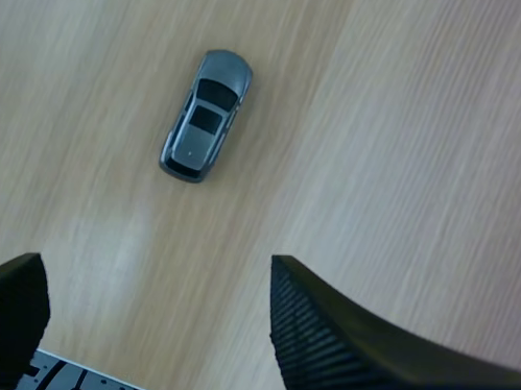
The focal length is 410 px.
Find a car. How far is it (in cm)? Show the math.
Pixel: (223, 77)
Edges: (178, 178), (234, 53)
Size in pixels = √((234 - 178)² + (178 - 53)²) = 137 px
True size ≈ 6.9 cm
Distance from the camera = focal length · true size / size in pixels = 410 · 6.9 / 137 = 20.6 cm
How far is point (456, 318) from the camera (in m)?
0.23
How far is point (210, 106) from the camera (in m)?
0.20
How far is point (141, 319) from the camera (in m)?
0.23
